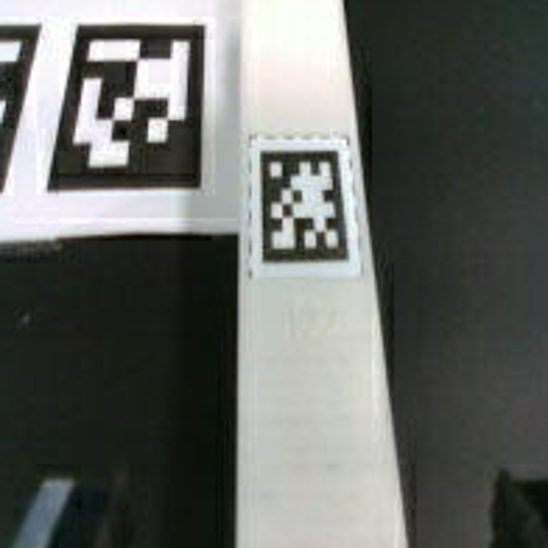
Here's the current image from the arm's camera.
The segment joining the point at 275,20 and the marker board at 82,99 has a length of 7.4 cm.
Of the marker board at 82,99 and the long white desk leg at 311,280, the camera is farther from the marker board.
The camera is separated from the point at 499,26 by 18.1 cm.
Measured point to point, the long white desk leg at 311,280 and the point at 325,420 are 1.9 cm apart.
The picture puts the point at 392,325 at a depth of 13.0 cm.
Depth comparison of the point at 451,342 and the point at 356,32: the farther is the point at 356,32.
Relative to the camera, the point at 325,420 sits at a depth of 8.6 cm.
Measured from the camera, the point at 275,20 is 12.9 cm away.
